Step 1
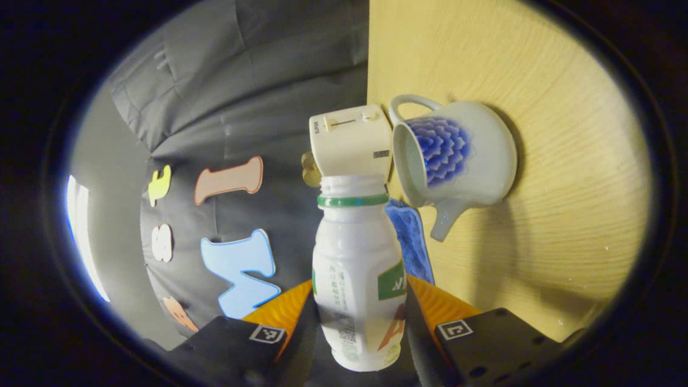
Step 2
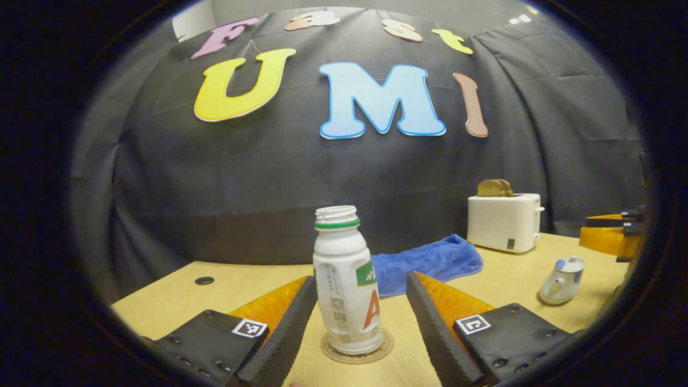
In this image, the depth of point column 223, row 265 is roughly fifty-one centimetres.
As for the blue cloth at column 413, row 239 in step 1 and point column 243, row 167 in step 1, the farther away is point column 243, row 167 in step 1.
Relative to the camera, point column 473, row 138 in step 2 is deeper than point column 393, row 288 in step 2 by twenty-six centimetres.
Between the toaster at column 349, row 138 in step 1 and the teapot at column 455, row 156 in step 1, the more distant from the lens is the toaster.
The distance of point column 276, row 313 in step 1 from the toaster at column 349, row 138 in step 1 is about thirty-six centimetres.
